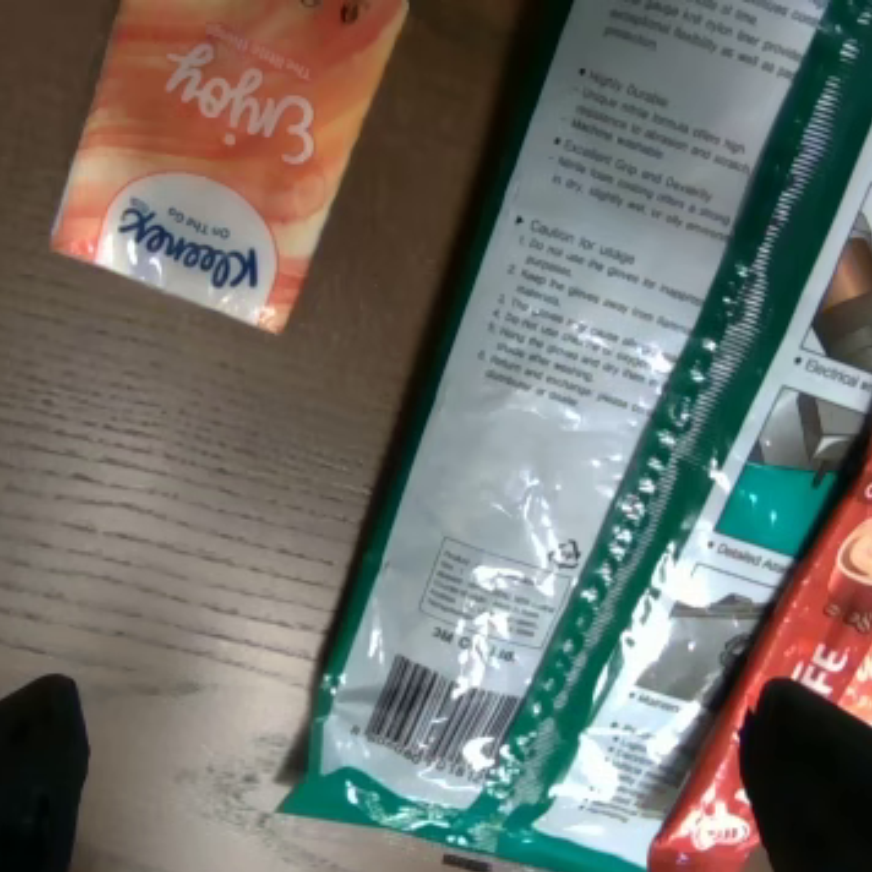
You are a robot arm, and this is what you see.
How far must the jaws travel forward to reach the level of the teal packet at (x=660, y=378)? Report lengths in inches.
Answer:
About 4.1 in.
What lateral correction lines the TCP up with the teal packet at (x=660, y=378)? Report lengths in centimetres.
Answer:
Right by 6.0 cm.
